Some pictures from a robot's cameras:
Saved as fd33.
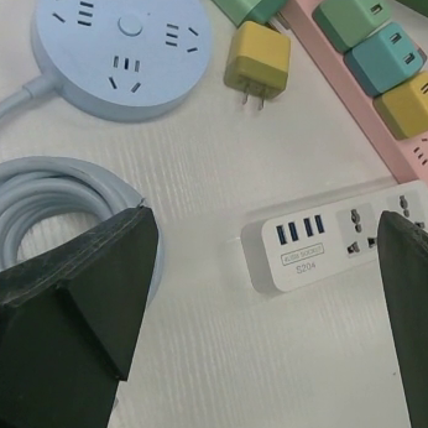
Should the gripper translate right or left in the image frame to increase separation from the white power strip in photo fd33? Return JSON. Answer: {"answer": "left"}
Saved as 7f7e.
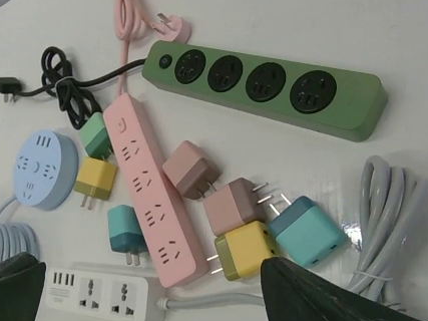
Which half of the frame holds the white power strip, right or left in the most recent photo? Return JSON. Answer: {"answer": "left"}
